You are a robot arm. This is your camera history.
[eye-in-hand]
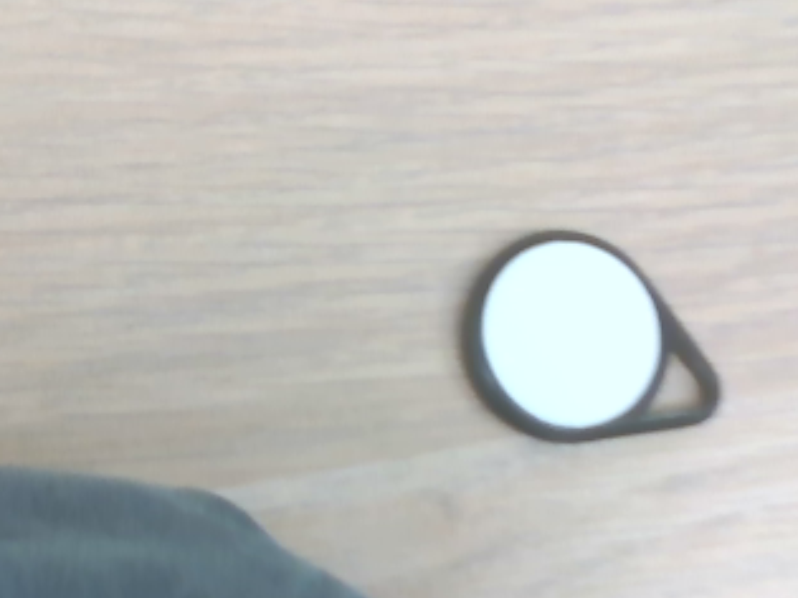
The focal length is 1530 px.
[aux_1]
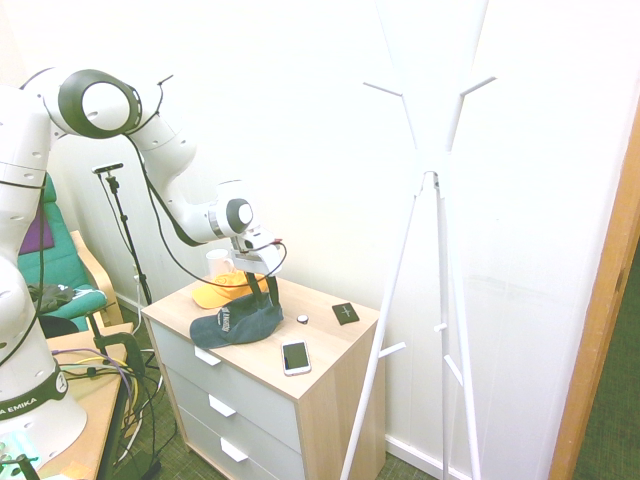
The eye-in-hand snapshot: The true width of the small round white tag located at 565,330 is 3.3 cm.
